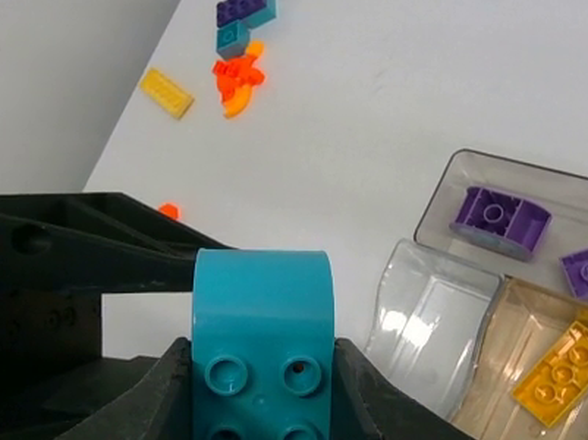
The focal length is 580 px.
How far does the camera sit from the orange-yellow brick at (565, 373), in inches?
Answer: The depth is 14.5 in.
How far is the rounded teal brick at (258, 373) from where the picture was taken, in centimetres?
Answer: Estimated at 12.6 cm.
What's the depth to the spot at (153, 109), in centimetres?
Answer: About 71.5 cm.
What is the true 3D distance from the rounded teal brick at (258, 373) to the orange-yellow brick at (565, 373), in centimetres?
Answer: Close to 30.9 cm.
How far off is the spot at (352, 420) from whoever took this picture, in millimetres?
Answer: Close to 99 mm.
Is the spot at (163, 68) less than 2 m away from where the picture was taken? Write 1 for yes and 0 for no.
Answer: 1
